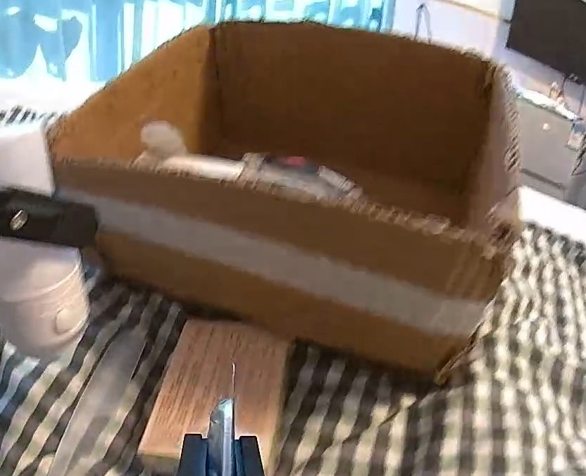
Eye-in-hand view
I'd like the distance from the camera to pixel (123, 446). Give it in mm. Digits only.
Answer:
201
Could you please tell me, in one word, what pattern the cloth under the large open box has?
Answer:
Checked
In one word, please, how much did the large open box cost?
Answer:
Unknown
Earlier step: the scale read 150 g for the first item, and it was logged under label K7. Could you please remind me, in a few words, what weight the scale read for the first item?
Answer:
It read 150 g.
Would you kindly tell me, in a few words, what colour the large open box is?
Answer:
It is brown.
